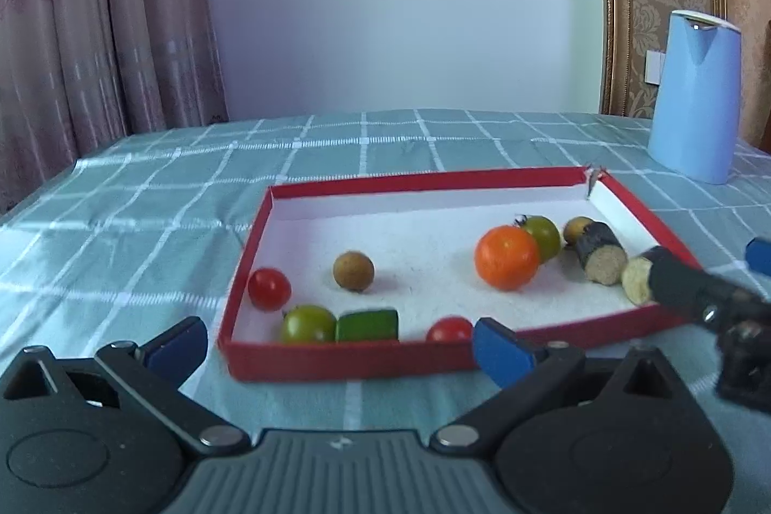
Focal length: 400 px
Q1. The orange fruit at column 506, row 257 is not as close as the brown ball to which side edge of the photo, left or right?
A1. left

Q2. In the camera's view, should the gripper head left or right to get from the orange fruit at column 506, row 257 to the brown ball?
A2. left

